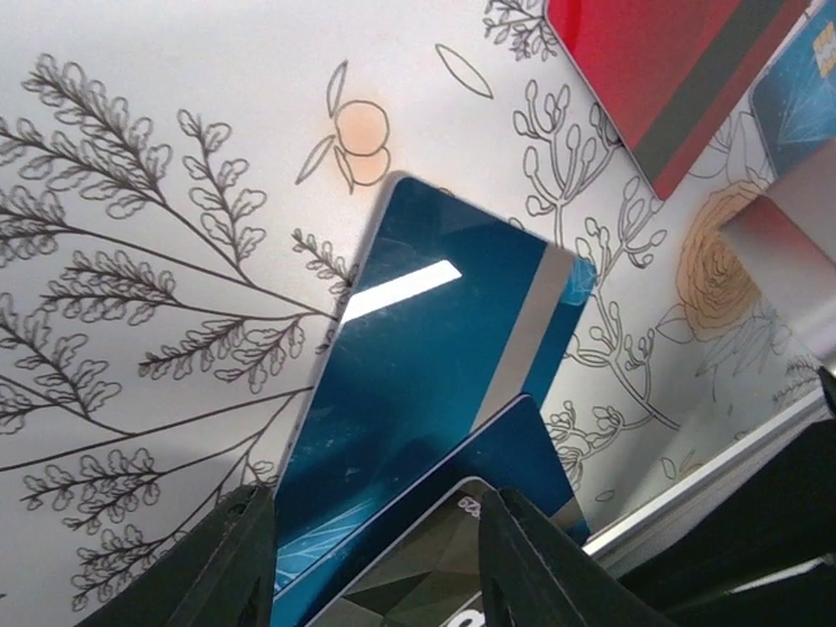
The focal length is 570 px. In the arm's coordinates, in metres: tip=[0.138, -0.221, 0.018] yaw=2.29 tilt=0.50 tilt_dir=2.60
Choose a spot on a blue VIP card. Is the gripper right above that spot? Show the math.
Blue VIP card: at (830, 92)
Going straight down, the gripper lands at: (347, 477)
Offset right in the picture: about 0.138 m
Offset up in the picture: about 0.071 m
Picture right, in the arm's axes = (cos(yaw), sin(yaw)) = (cos(2.29), sin(2.29)) = (-0.659, 0.752)
Picture up, in the arm's axes = (-sin(yaw), cos(yaw)) = (-0.752, -0.659)
Move = offset right * picture right + offset up * picture up = 0.138 * (-0.659, 0.752) + 0.071 * (-0.752, -0.659) = (-0.144, 0.057) m
Target = tip + move = (0.138, -0.221) + (-0.144, 0.057) = (-0.006, -0.164) m
Length of the move = sqrt((-0.144)^2 + 0.057^2) = 0.155 m
Lined up (within 0.02 m)? 0.155 >= 0.02, so no
